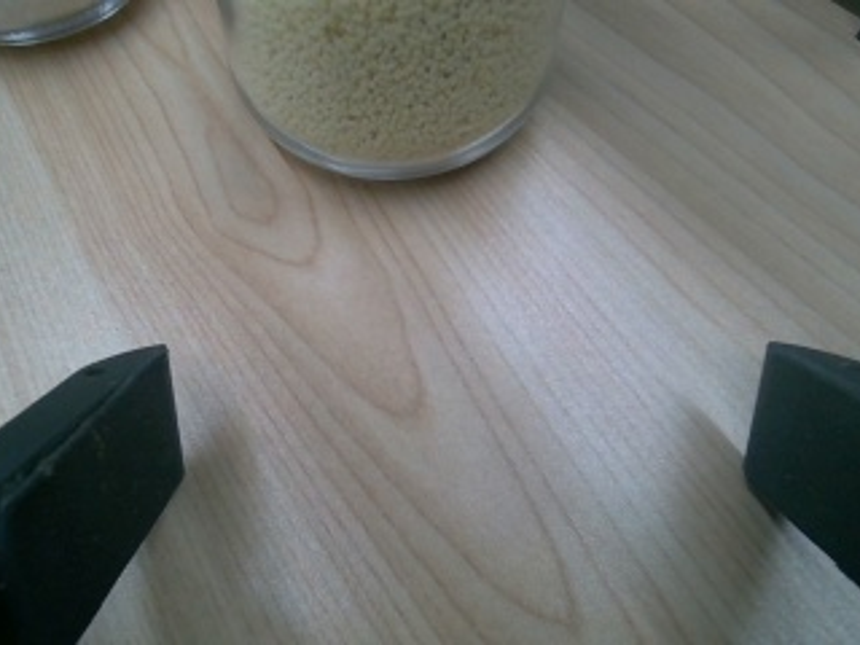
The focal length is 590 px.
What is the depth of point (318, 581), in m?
0.077
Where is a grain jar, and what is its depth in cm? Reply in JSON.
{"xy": [393, 71], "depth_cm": 8.1}
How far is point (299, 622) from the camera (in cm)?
7.5
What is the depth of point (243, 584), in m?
0.077
